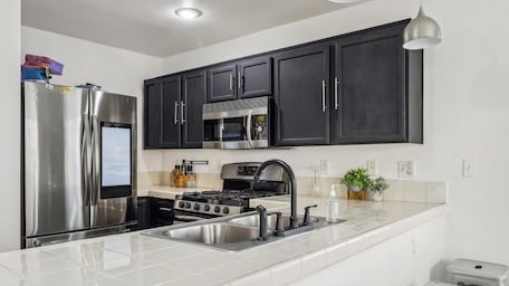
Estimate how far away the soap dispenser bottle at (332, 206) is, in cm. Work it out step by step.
Opposite edges: (332, 184), (332, 222)
True size ≈ 19.1 cm
Size in pixels = 222 − 184 = 38 px
Focal length ≈ 380 px
Distance from the camera = focal length × true size / size in pixels = 380 × 19.1 / 38 = 191.0 cm
